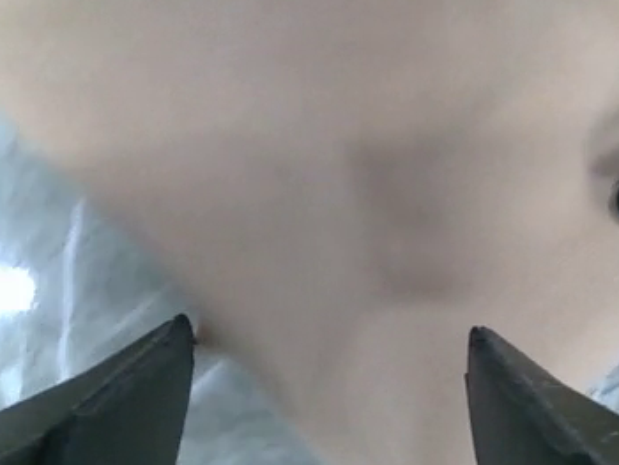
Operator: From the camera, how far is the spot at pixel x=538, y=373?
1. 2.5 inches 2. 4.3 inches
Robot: 2.
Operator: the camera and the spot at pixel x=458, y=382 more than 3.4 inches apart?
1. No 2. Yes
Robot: 2.
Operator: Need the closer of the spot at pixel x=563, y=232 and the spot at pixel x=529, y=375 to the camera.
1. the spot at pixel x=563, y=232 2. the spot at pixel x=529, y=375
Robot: 2.
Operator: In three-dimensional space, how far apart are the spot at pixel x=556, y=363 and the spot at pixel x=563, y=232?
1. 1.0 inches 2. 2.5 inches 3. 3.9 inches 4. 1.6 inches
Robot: 4.
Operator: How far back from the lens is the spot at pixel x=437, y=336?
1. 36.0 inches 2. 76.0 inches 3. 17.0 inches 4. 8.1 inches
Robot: 4.
